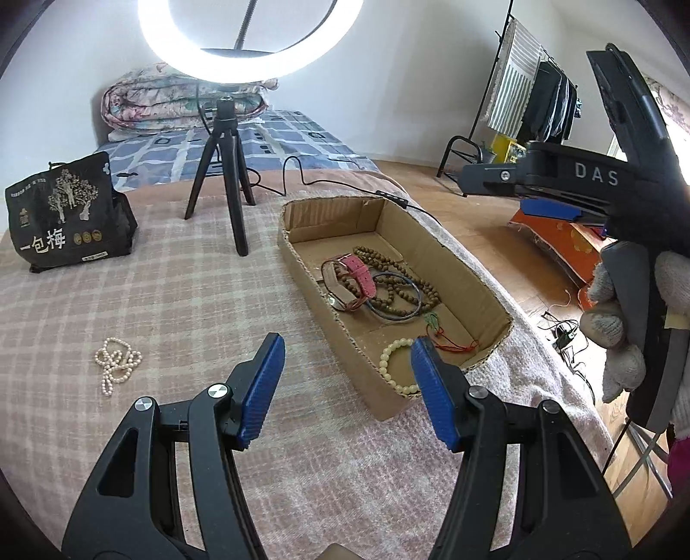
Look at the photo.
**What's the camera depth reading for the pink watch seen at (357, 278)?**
25.0 centimeters.

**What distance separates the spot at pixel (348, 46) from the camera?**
118.1 centimeters.

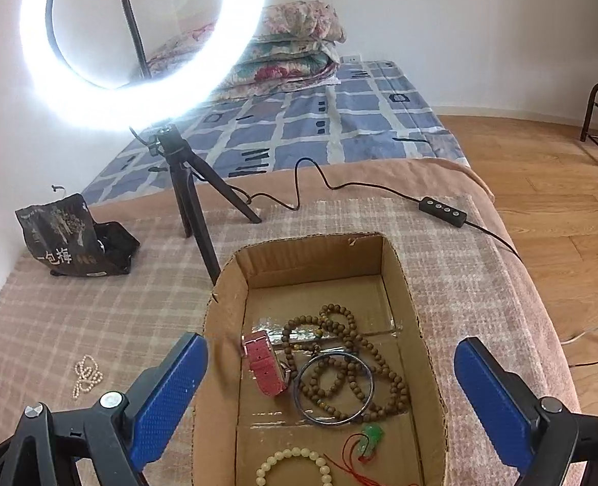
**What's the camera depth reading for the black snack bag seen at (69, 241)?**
40.6 centimeters.

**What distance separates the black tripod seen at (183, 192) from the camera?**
34.5 centimeters.

